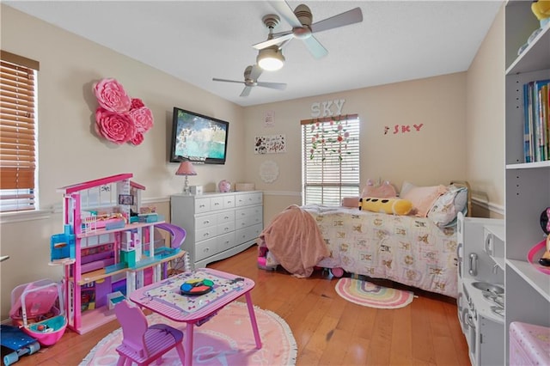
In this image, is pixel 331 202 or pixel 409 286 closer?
pixel 409 286

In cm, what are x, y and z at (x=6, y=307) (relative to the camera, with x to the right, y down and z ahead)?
(-211, 97, 196)

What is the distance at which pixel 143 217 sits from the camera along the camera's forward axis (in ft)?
7.88

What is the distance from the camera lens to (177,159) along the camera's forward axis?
331cm

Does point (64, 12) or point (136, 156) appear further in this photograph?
point (136, 156)

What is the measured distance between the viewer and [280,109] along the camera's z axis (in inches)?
176

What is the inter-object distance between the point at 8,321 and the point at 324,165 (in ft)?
12.9

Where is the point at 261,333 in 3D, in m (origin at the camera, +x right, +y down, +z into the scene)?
(-0.10, 1.13, 1.87)

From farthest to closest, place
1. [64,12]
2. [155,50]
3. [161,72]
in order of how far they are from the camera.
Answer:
[161,72]
[155,50]
[64,12]

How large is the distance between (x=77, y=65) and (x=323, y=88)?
3.02 meters

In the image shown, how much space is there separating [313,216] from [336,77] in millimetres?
1910

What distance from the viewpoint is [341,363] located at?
1.58 meters

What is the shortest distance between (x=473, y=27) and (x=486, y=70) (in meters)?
0.43

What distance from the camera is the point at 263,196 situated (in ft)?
15.2

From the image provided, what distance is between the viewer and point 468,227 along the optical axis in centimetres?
176

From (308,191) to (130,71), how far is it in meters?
3.03

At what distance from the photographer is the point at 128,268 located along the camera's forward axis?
7.16 feet

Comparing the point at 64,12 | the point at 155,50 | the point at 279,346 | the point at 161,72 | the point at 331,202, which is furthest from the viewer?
the point at 331,202

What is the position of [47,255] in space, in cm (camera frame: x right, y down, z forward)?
(-199, 63, 218)

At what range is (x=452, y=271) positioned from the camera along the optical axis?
7.36ft

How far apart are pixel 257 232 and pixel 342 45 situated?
10.3ft

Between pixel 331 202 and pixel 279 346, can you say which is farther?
pixel 331 202

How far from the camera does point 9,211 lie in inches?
77.0
